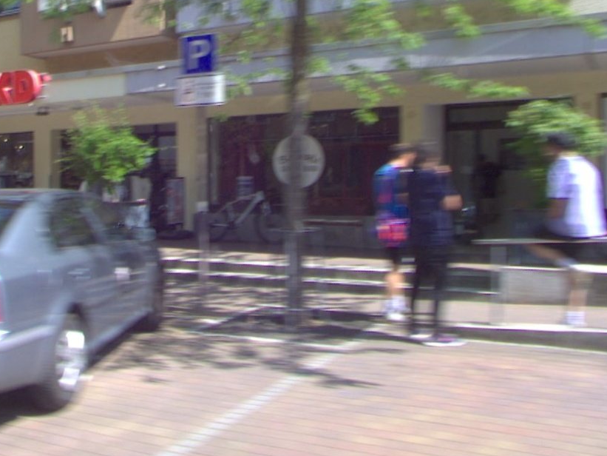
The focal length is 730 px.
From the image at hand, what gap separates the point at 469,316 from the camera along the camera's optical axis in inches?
319

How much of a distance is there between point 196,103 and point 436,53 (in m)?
4.05

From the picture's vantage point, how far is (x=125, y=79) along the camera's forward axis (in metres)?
12.5

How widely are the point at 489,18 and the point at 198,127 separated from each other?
5683mm

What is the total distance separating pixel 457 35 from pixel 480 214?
4.43 meters

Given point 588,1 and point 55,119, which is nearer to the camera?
point 588,1

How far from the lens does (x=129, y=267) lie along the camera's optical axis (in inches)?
240

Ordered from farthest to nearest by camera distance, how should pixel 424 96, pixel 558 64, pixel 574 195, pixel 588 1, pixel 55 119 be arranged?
pixel 55 119
pixel 424 96
pixel 588 1
pixel 558 64
pixel 574 195

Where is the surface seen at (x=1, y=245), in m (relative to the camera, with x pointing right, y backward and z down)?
(-1.80, -4.13, 0.11)

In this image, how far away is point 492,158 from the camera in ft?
51.7

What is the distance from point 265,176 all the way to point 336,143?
6.79 m

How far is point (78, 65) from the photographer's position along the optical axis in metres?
15.5

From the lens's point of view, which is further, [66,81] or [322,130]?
[322,130]

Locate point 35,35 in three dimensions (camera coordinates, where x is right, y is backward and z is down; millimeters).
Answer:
(-5818, -14971, -4015)

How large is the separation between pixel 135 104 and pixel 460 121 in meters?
6.71

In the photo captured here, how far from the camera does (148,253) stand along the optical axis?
6736 mm

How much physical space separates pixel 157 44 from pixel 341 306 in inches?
323

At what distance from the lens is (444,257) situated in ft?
21.6

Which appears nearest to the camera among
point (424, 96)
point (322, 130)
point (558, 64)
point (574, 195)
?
point (574, 195)

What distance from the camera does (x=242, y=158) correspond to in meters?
14.5

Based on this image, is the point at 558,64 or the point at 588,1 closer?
the point at 558,64

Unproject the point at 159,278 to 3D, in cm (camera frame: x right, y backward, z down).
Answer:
(-149, -735, 51)

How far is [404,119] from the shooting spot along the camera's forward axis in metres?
12.7
